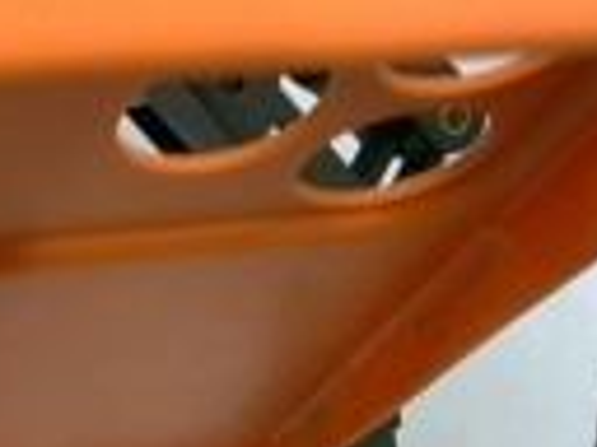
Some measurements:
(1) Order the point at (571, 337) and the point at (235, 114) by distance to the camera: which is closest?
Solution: point at (235, 114)
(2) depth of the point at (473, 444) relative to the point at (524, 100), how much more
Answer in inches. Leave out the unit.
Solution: 8.0
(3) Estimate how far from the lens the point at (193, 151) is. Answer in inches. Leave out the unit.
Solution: 5.8
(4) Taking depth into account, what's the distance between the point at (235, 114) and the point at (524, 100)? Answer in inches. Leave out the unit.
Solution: 2.8
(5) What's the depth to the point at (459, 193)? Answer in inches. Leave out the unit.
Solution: 3.8
